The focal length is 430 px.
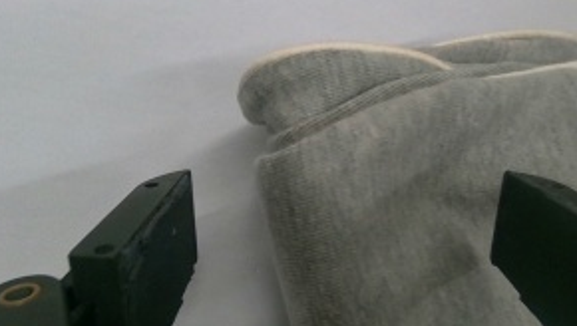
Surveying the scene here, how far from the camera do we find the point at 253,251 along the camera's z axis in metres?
0.12

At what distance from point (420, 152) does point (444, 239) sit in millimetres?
20

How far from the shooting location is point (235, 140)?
136mm

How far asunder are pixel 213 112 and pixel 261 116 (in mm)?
51

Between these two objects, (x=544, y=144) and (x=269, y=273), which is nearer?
(x=544, y=144)

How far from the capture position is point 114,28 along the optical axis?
0.453 ft

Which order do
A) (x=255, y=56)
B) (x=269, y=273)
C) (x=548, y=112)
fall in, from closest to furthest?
(x=548, y=112)
(x=269, y=273)
(x=255, y=56)

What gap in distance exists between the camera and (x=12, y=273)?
102 millimetres

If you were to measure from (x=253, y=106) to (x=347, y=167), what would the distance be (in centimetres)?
2.4

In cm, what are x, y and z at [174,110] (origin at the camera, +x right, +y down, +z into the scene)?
(-3.5, -1.6, 13.3)

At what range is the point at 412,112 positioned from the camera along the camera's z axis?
8.6 centimetres

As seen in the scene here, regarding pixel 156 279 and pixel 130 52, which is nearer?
pixel 156 279

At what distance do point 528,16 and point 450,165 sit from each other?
161mm

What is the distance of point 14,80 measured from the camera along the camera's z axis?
0.12 m

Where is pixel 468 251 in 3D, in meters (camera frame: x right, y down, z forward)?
(0.039, 0.019, 0.091)

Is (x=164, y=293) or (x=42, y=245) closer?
(x=164, y=293)

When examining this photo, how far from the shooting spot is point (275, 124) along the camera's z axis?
0.09 metres

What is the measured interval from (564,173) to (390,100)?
0.147 ft

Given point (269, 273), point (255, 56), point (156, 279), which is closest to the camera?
point (156, 279)

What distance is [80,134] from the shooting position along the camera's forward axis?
122 mm

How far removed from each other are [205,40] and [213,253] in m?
0.07

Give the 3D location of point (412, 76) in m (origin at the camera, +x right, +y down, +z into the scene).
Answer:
(0.027, -0.018, 0.093)

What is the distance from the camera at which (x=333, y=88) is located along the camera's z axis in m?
0.09
